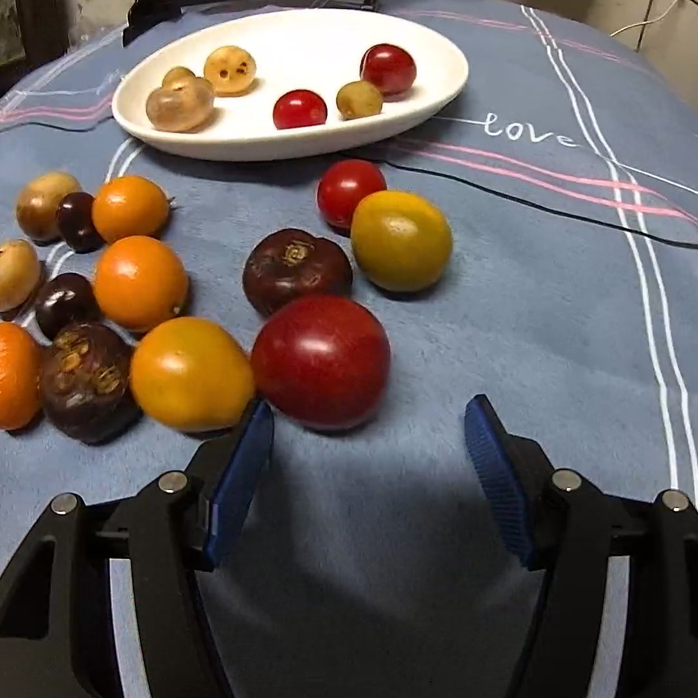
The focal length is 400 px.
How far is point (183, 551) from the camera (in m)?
0.056
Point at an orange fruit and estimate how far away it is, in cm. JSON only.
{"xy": [142, 282], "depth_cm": 12.5}
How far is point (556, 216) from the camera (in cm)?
19.1
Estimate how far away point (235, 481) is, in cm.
8.1
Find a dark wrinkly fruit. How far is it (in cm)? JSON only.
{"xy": [85, 370], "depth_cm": 10.6}
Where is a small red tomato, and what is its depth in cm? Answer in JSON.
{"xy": [349, 181], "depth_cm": 16.5}
